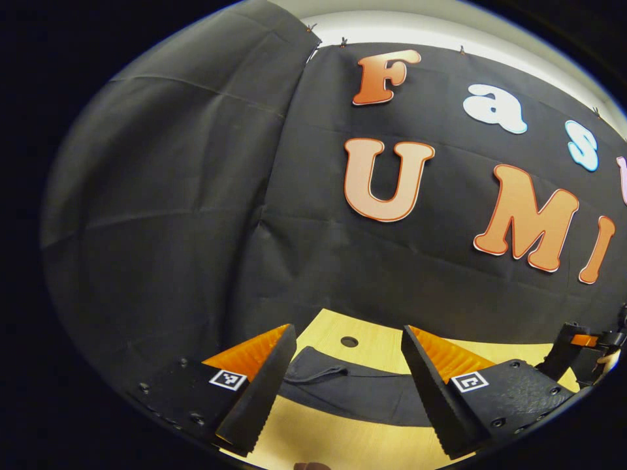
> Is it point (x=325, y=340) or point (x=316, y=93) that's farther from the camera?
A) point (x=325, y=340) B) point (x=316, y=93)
B) point (x=316, y=93)
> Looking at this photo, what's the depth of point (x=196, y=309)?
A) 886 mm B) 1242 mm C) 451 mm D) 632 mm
D) 632 mm
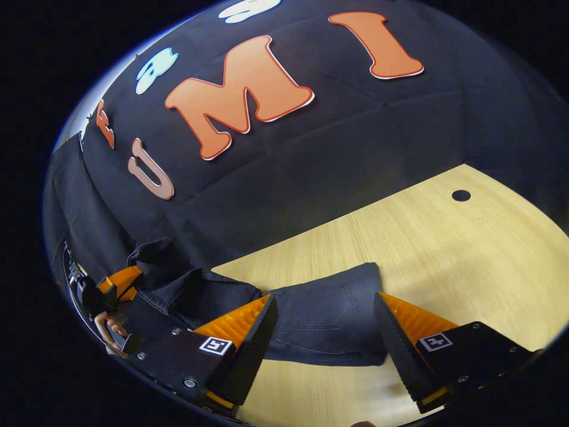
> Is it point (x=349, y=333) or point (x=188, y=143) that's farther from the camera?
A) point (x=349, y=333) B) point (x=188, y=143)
B) point (x=188, y=143)
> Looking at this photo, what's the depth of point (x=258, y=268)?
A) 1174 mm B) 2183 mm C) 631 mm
C) 631 mm
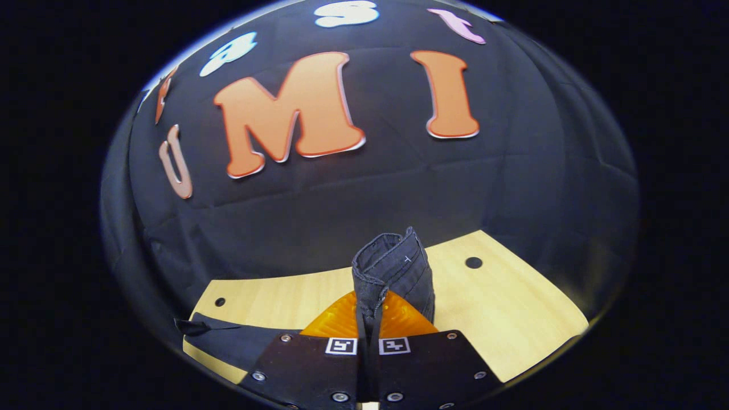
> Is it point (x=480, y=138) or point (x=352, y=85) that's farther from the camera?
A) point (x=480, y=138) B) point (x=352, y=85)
A) point (x=480, y=138)
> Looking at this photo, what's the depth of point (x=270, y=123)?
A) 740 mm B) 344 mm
B) 344 mm
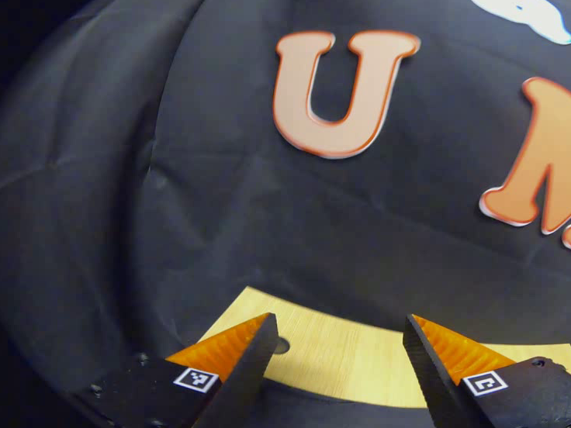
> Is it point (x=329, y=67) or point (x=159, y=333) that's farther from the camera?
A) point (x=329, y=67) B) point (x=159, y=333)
B) point (x=159, y=333)
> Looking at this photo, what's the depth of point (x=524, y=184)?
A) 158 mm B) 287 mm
B) 287 mm
